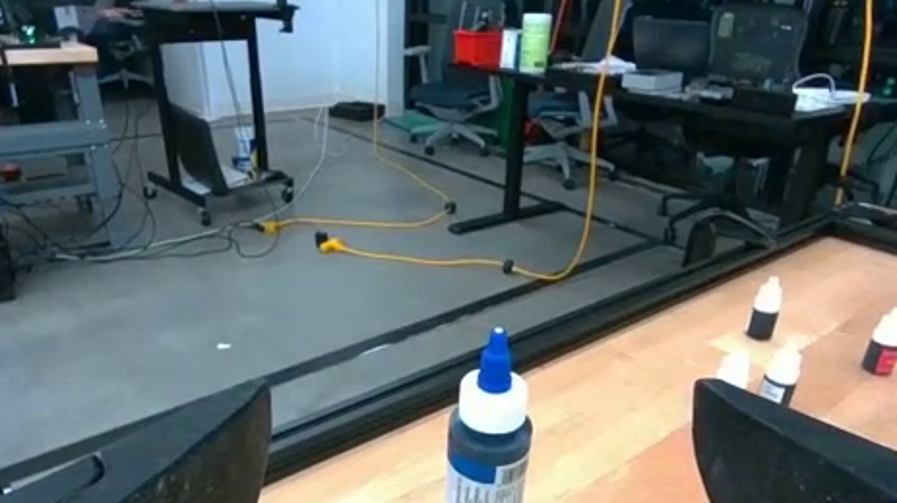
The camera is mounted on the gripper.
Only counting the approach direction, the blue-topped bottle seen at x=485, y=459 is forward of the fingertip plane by 12 cm.
